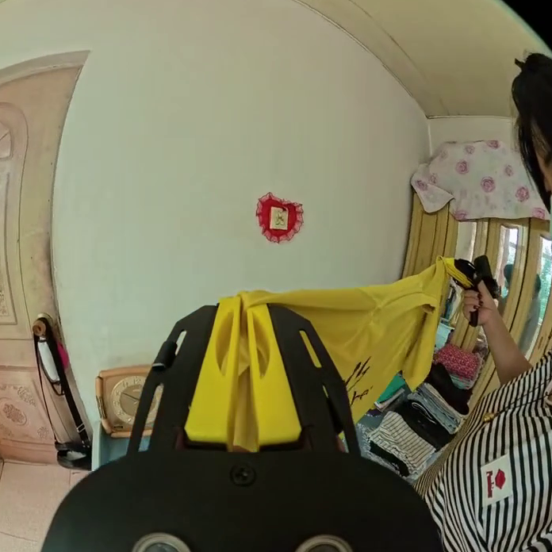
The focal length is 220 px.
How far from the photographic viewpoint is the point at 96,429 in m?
0.81

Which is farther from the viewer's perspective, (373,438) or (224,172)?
(373,438)

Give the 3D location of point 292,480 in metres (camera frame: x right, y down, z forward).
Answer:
(0.006, 0.050, 0.041)

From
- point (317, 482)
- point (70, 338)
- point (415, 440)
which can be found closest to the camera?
point (317, 482)

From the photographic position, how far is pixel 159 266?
0.92 metres

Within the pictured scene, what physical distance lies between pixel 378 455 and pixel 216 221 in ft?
5.49

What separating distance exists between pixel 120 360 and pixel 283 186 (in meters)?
1.24

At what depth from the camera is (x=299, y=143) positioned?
1.17 meters

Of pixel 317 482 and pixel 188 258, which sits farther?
pixel 188 258

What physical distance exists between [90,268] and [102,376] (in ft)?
1.89

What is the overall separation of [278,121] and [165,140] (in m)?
0.61

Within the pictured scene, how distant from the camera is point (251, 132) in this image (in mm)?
1008

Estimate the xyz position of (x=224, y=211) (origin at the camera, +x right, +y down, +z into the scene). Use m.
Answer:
(-0.239, -0.312, 1.028)

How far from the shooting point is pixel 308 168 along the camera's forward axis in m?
1.23

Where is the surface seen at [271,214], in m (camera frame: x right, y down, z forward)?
(-0.018, -0.323, 1.163)

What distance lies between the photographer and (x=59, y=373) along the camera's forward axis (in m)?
0.70

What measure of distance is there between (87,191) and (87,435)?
1394 millimetres

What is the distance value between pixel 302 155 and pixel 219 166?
0.50 m

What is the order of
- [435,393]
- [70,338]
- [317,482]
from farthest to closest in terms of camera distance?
[435,393] > [70,338] > [317,482]

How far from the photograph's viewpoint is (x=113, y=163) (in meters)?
0.72

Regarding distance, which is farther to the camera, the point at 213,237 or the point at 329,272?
the point at 329,272

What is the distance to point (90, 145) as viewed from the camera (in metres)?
0.65

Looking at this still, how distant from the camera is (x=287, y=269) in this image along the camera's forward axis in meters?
1.29
